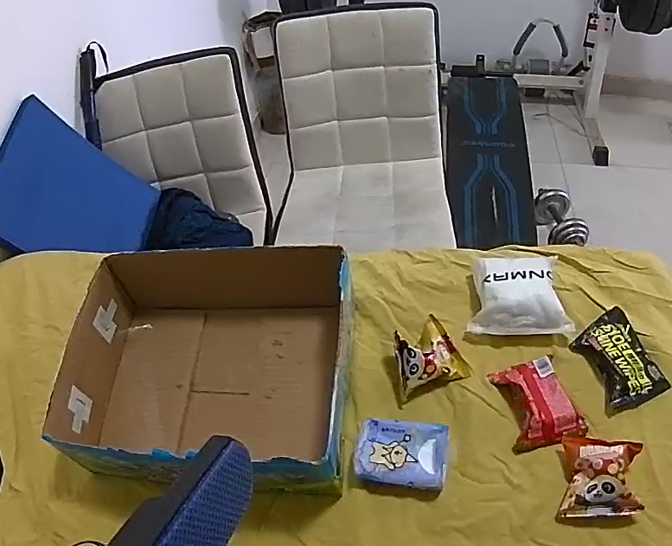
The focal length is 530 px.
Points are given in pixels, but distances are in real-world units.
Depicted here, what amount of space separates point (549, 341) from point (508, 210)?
109.1 centimetres

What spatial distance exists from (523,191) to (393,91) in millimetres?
640

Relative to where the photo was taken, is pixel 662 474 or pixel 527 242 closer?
pixel 662 474

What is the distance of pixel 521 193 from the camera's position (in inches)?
64.66

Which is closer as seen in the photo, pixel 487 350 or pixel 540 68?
pixel 487 350

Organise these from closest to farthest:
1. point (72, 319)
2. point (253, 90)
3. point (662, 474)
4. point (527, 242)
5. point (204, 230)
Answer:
1. point (662, 474)
2. point (72, 319)
3. point (204, 230)
4. point (527, 242)
5. point (253, 90)

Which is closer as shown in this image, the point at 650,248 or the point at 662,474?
the point at 662,474

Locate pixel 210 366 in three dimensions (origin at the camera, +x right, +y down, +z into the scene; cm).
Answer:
(-16.3, 11.5, 65.8)

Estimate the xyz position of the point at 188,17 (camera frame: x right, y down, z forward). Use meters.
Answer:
(-0.541, -0.837, 1.603)

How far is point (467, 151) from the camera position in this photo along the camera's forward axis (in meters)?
1.787

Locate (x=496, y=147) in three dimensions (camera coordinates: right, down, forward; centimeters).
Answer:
(55.1, -44.6, 176.9)

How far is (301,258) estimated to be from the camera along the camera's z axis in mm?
627

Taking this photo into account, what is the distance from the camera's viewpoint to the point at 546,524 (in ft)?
1.521

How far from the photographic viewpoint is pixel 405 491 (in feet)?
1.707

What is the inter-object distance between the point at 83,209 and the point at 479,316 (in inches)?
33.94

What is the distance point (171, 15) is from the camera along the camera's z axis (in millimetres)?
1499

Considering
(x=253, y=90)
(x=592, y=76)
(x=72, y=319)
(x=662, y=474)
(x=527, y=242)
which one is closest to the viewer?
(x=662, y=474)

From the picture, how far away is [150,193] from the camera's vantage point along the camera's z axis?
4.026ft

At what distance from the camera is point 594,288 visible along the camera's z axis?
0.642m

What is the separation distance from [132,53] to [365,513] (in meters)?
1.326

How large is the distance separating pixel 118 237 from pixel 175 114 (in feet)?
1.011

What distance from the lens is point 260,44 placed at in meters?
2.101

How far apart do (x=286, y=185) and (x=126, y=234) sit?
0.481m
